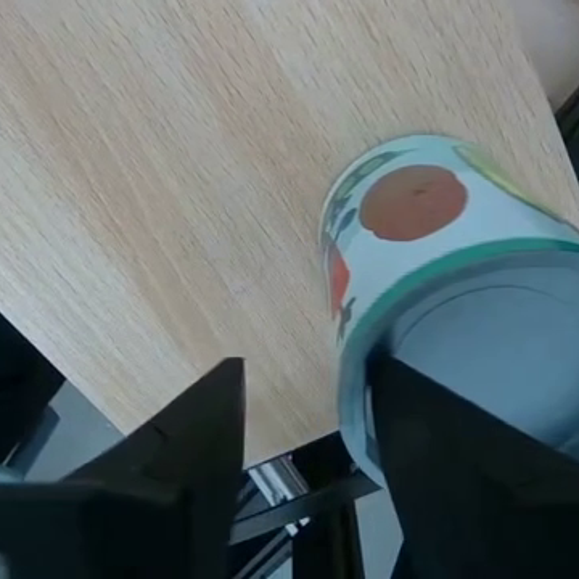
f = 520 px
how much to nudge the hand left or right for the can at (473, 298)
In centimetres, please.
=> 3.2 to the right
